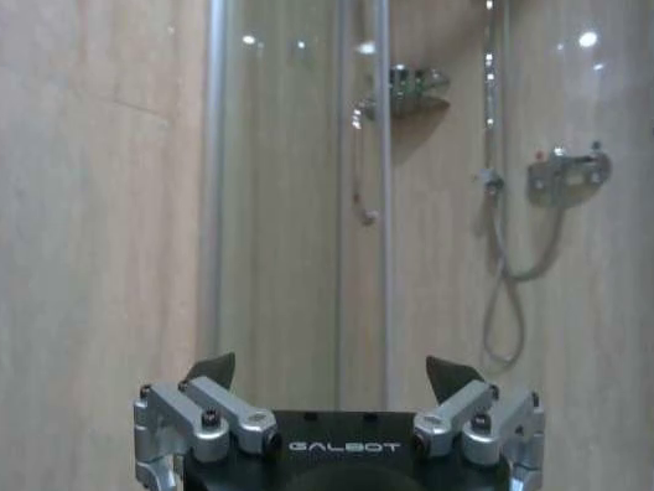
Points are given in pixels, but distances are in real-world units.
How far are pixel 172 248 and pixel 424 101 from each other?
985mm

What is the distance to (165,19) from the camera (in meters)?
0.85

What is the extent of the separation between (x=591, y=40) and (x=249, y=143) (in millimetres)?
999

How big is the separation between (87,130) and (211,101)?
272 mm

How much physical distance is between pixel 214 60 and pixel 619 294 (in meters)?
1.14

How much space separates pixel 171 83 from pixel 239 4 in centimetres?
24.2

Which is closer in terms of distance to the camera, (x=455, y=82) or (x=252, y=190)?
(x=252, y=190)

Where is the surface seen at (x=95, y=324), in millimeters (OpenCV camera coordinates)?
(-429, 109, 737)

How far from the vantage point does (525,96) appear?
1.28 m

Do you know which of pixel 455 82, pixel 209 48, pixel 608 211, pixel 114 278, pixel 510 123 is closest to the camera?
pixel 114 278

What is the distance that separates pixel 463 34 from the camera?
141.6cm

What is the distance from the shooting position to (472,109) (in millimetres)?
1387

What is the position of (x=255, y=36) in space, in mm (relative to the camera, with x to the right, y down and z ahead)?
(-180, -396, 1006)

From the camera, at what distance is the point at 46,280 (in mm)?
678

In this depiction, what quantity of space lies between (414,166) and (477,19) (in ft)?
1.39

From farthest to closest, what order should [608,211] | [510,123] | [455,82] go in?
[455,82] → [510,123] → [608,211]

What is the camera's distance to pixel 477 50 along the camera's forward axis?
4.522 feet

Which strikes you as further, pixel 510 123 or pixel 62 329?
pixel 510 123

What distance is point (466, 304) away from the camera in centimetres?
135.9

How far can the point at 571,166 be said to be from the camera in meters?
1.18

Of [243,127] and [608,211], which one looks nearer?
[243,127]

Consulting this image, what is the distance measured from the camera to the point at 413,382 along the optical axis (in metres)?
1.45

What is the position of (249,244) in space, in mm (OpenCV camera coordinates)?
(-180, -2, 935)
